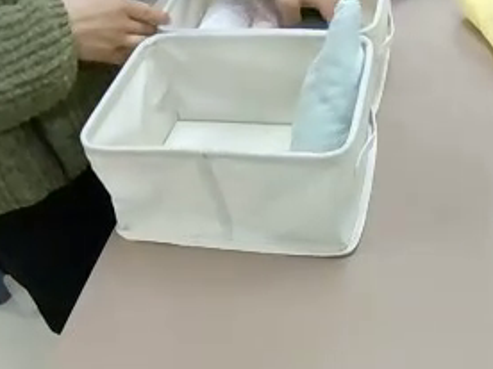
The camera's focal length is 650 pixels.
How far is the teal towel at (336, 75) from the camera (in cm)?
67.5
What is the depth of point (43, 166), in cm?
74.8
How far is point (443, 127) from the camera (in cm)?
79.7
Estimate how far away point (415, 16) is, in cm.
97.9
